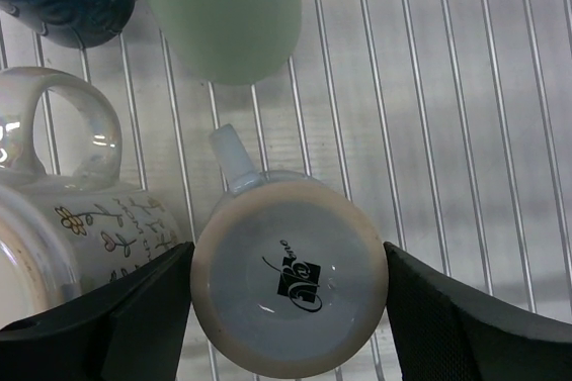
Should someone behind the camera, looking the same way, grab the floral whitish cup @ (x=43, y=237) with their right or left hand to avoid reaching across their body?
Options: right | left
left

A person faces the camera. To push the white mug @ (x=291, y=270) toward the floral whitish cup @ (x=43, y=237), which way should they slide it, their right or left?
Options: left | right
right

